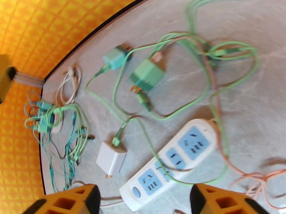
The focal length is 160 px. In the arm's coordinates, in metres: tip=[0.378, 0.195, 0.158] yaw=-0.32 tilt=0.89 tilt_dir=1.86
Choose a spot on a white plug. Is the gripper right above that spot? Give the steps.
White plug: pixel (110, 159)
Spot straight below the gripper: (202, 161)
Error right in the picture: about -0.164 m
Error up in the picture: about -0.005 m
Picture right, in the arm's axes = (cos(yaw), sin(yaw)) = (cos(-0.32), sin(-0.32)) = (0.949, -0.315)
Picture up, in the arm's axes = (-sin(yaw), cos(yaw)) = (0.315, 0.949)
Move = error right * picture right + error up * picture up = -0.164 * (0.949, -0.315) + (-0.005) * (0.315, 0.949) = (-0.157, 0.047) m
New position = tip + move = (0.378, 0.195) + (-0.157, 0.047) = (0.221, 0.242) m
Length of the move = sqrt((-0.157)^2 + 0.047^2) = 0.164 m
Lined up (within 0.02 m)? 0.164 >= 0.02, so no
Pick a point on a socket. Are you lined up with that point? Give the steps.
Socket: pixel (170, 161)
Spot straight below the gripper: (202, 161)
Error right in the picture: about -0.043 m
Error up in the picture: about 0.000 m
Picture right, in the arm's axes = (cos(yaw), sin(yaw)) = (cos(-0.32), sin(-0.32)) = (0.949, -0.315)
Picture up, in the arm's axes = (-sin(yaw), cos(yaw)) = (0.315, 0.949)
Move = error right * picture right + error up * picture up = -0.043 * (0.949, -0.315) + 0.000 * (0.315, 0.949) = (-0.041, 0.014) m
New position = tip + move = (0.378, 0.195) + (-0.041, 0.014) = (0.337, 0.209) m
Length of the move = sqrt((-0.041)^2 + 0.014^2) = 0.043 m
Lined up (within 0.02 m)? 0.043 >= 0.02, so no
